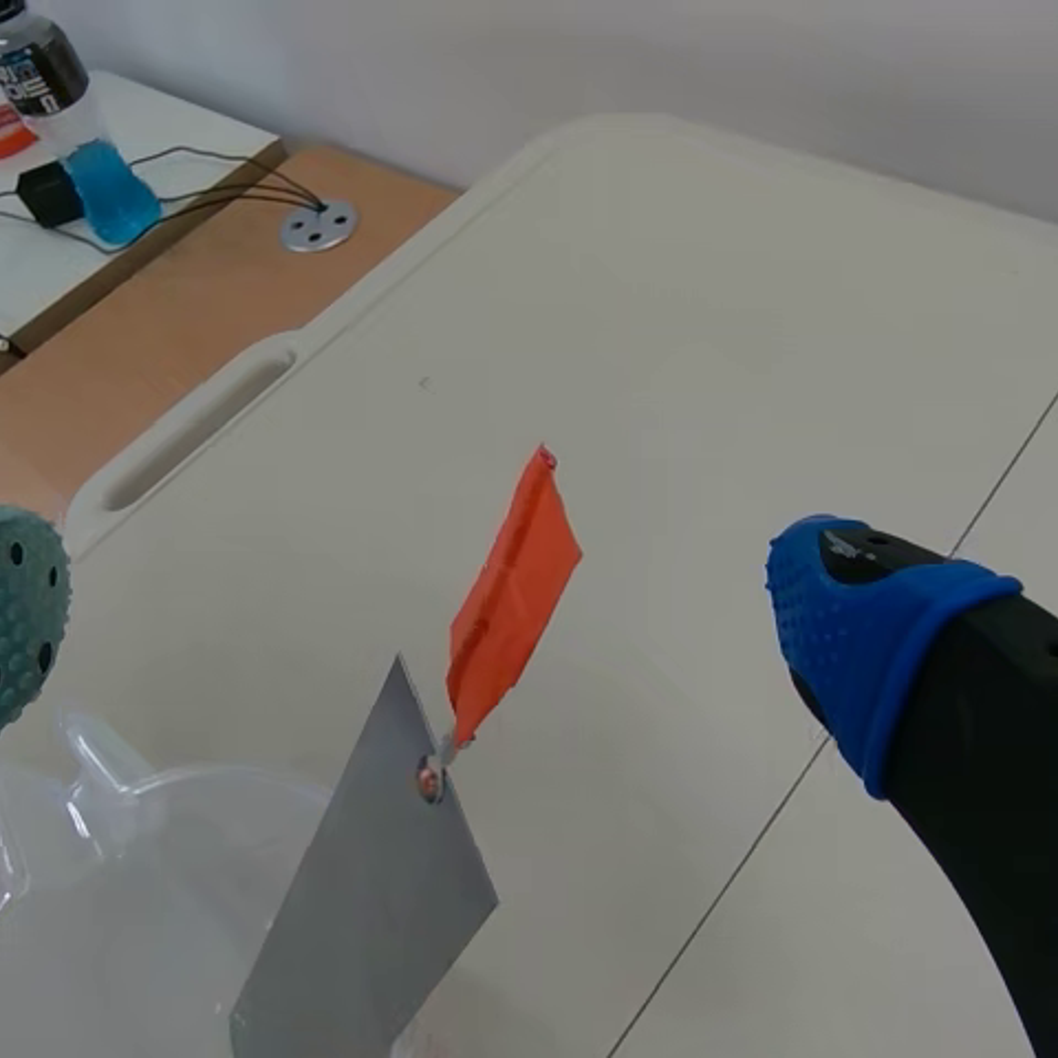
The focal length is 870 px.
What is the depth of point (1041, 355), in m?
0.305
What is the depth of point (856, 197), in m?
0.370
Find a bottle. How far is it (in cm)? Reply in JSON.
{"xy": [31, 56], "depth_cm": 68.8}
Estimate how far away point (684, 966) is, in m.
0.219
